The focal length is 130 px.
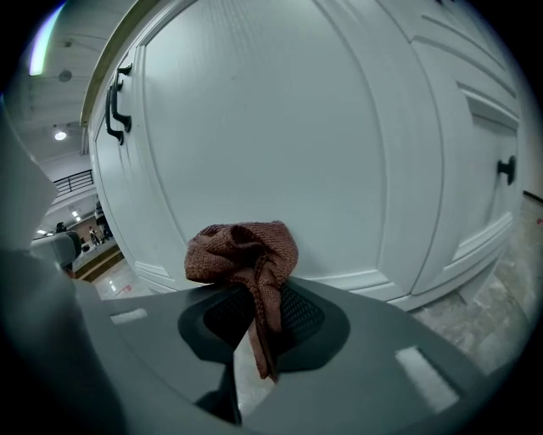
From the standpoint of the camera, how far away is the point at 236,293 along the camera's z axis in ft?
0.246

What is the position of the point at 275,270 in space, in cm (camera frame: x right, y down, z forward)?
(0.3, 4.0, 8.6)

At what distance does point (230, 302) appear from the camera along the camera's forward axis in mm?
70

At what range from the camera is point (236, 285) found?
3.23 inches

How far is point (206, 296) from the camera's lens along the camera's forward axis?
0.063 meters

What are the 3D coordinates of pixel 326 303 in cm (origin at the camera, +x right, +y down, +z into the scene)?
(3.0, 4.9, 5.8)

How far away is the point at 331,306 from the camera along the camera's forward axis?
0.056 metres

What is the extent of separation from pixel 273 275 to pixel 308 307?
0.103ft

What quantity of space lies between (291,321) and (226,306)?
48 millimetres

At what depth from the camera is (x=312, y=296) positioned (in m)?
0.067

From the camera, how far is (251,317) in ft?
0.296

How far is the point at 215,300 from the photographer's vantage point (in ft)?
0.203

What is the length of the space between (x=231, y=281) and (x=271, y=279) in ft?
0.096

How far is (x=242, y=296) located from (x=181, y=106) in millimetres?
168
